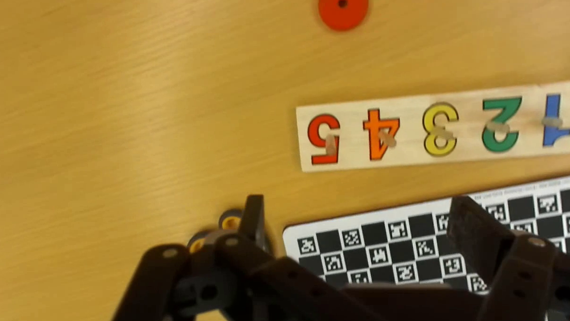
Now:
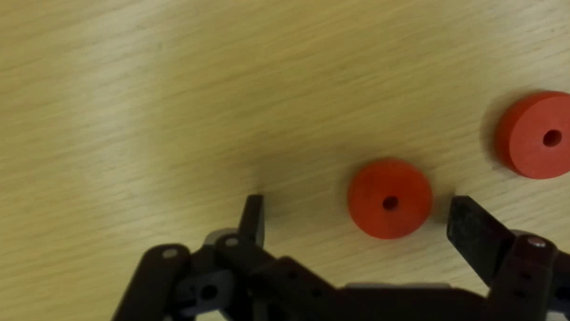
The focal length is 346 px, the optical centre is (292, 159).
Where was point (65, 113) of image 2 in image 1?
out of view
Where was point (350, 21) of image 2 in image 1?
out of view
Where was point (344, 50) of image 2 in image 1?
out of view
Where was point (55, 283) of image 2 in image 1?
[151, 75]
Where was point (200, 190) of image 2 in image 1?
[238, 5]
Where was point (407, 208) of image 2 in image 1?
[359, 3]
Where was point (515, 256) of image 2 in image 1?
on the gripper
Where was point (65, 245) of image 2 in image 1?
[159, 47]
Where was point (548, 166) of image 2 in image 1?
out of view
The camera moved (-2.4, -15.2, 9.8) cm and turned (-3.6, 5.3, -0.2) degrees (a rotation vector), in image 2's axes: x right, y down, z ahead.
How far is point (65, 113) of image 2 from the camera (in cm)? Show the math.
In image 1: out of view, so can't triangulate
Estimated depth ≈ 14.9 cm
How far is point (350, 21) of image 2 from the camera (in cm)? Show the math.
In image 1: out of view, so can't triangulate
Estimated depth ≈ 13.8 cm
